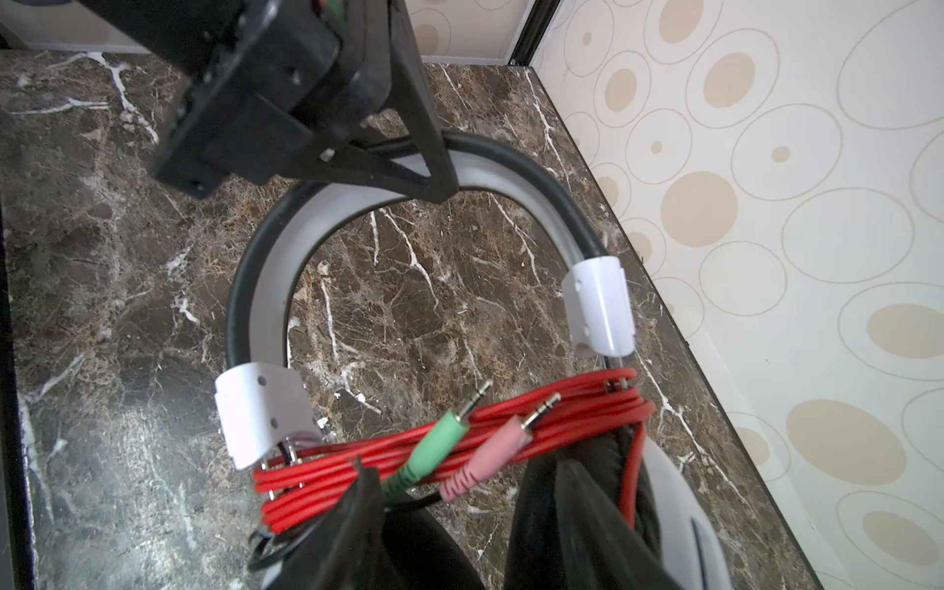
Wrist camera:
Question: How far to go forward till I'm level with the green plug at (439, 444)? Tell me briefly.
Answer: The gripper's remaining advance to be level with the green plug at (439, 444) is 0.6 inches.

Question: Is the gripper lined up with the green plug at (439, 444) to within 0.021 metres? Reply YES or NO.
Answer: YES

